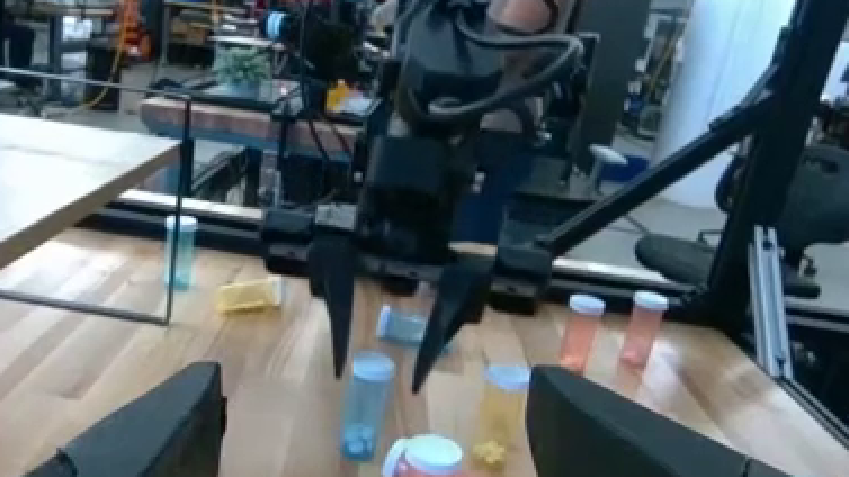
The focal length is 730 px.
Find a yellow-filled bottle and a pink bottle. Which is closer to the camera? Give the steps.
Yellow-filled bottle: at (505, 392), depth: about 43.2 cm
Pink bottle: at (649, 304), depth: about 62.3 cm
Depths: 43.2 < 62.3
Closer to the camera: yellow-filled bottle
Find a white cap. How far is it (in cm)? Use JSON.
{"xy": [584, 304], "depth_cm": 58.6}
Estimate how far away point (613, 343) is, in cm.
66.7
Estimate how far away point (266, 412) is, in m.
0.47
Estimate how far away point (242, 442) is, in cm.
43.5
